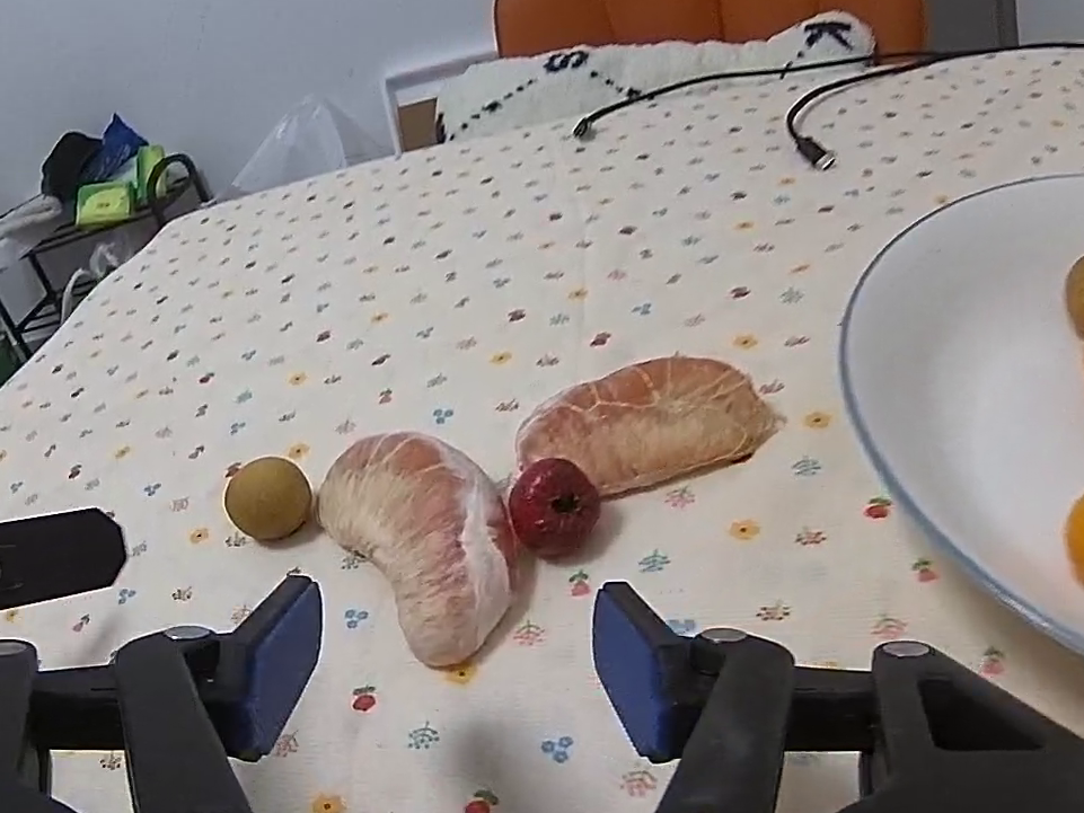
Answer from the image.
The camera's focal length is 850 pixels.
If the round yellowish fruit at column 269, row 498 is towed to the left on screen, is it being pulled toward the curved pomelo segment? no
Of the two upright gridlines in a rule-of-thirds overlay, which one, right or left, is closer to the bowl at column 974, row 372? right
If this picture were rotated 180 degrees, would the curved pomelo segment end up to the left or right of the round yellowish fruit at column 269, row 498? left
